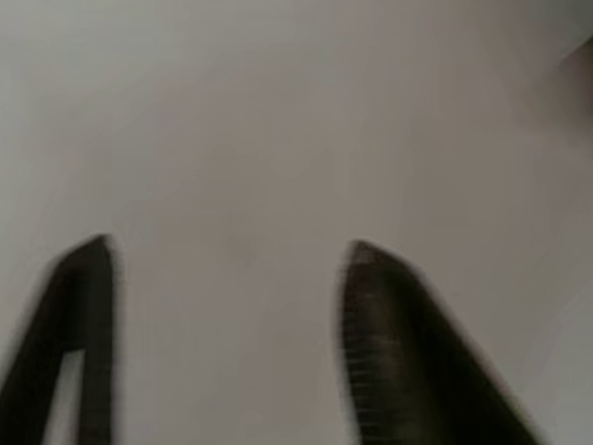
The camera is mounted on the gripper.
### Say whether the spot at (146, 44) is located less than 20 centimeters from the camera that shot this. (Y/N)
N

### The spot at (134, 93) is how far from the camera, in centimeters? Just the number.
26.4

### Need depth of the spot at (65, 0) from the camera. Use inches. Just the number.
10.3

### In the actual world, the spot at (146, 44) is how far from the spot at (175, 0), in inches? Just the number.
0.6

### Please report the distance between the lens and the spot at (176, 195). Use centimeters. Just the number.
25.8

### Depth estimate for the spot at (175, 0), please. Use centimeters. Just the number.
25.8

